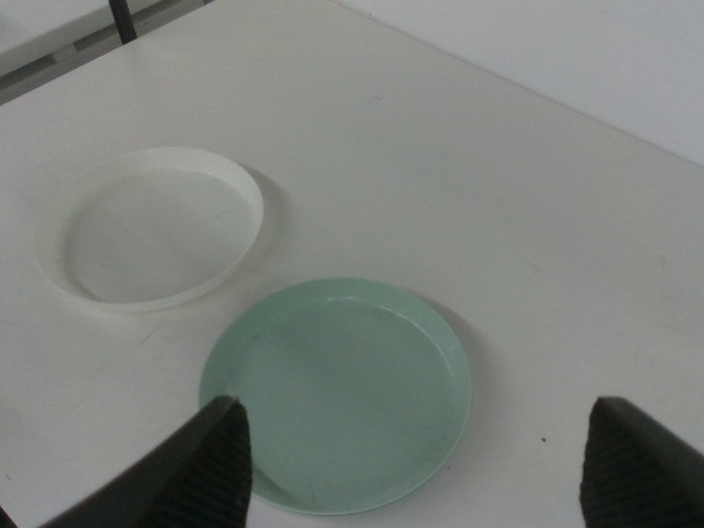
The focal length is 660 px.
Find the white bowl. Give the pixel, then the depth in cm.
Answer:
(157, 228), 58.4 cm

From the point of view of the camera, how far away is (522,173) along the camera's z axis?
613 millimetres

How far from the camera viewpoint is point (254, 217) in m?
0.581

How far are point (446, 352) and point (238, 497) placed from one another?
37.9 cm

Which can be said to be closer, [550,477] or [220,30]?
[550,477]

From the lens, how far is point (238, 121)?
683mm

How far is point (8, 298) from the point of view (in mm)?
540

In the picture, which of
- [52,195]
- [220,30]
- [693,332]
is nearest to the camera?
[693,332]

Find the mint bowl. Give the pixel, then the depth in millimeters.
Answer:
(335, 389), 465 millimeters

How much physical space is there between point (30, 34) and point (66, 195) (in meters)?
0.316

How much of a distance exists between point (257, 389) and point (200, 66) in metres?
0.433

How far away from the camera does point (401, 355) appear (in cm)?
48.1

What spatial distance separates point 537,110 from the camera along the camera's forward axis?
0.675 metres

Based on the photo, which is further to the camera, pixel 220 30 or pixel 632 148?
pixel 220 30

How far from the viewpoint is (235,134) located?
0.669m

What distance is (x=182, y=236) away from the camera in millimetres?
574

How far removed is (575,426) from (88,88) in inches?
23.73

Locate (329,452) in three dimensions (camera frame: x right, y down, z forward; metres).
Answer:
(-0.015, 0.123, 0.435)

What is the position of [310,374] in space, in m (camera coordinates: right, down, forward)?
(-0.030, 0.079, 0.475)
